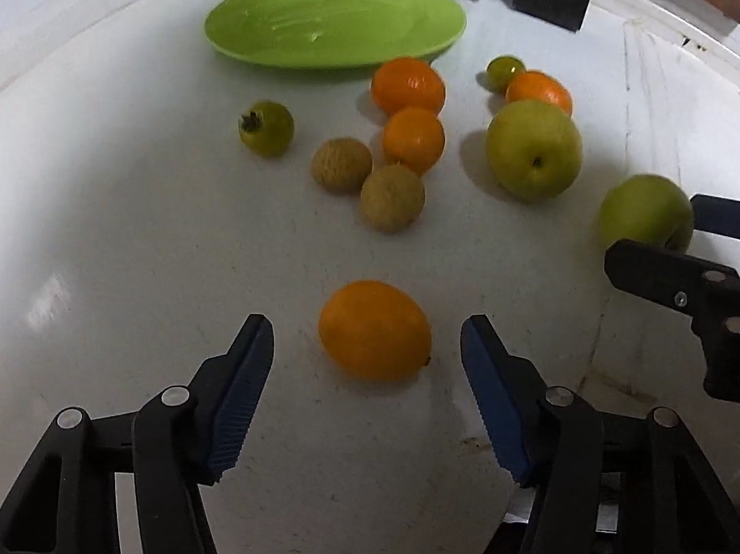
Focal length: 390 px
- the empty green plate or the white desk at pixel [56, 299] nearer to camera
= white desk
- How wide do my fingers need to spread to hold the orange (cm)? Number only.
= 3.8
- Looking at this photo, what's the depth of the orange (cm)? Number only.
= 11.6
